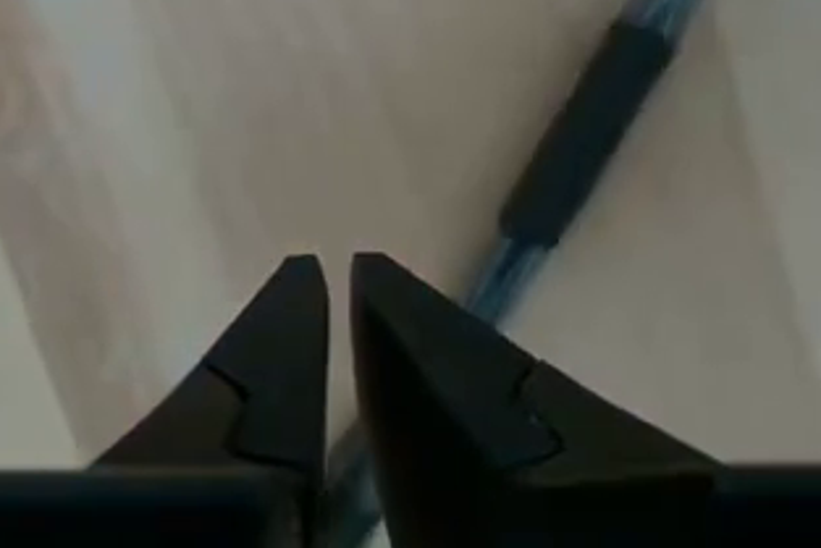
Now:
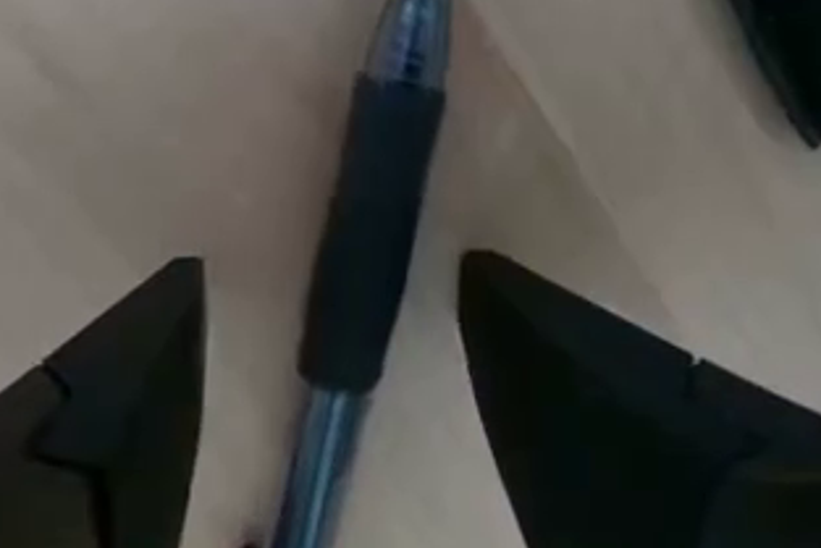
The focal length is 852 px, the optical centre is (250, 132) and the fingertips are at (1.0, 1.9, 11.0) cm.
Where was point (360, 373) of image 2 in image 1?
[547, 235]
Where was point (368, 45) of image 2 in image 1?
[626, 1]
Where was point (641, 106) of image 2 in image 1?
[816, 102]
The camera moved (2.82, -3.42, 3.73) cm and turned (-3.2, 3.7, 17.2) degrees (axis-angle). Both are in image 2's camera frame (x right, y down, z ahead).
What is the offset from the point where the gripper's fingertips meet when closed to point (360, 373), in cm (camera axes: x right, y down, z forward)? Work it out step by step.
In image 1: (547, 235)
Lens distortion: small
With the camera's turn undone = (547, 235) rotated by (3.2, -3.7, -17.2) degrees = (496, 104)
Shift in y = 104 − 373 = -269 px
Pixels from centre = 104 − 132 = -28 px
Depth = (focal length × move down − pixels from centre × move ahead) / shift = (852 × (-3.42) − (-28) × 3.73) / (-269) = (-2913.84 − (-104.44)) / (-269) = -2809.4 / (-269) = 10.4 cm
Right of the camera = (x − centre x) × depth / focal length = (360 − 250) × 10.4 / 852 = 1.3 cm
Down from the camera = (y − centre y) × depth / focal length = (373 − 132) × 10.4 / 852 = 2.9 cm
From the fingertips = (right, down, depth) − fingertips = (1.3, 2.9, 10.4) − (1.0, 1.9, 11.0) = (0.3, 1.0, -0.6) cm
Is that point where the fingertips would close? yes
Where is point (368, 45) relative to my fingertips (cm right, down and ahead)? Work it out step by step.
In image 1: (626, 1)
Lens distortion: small
With the camera's turn undone = (626, 1) rotated by (3.2, -3.7, -17.2) degrees = (506, -140)
Shift in y = -140 − 45 = -185 px
Pixels from centre = -140 − 132 = -272 px
Depth = (focal length × move down − pixels from centre × move ahead) / shift = (852 × (-3.42) − (-272) × 3.73) / (-185) = (-2913.84 − (-1014.56)) / (-185) = -1899.28 / (-185) = 10.3 cm
Right of the camera = (x − centre x) × depth / focal length = (368 − 250) × 10.3 / 852 = 1.4 cm
Down from the camera = (y − centre y) × depth / focal length = (45 − 132) × 10.3 / 852 = -1.1 cm
From the fingertips = (right, down, depth) − fingertips = (1.4, -1.1, 10.3) − (1.0, 1.9, 11.0) = (0.4, -3.0, -0.7) cm
Is that point where the fingertips would close? no
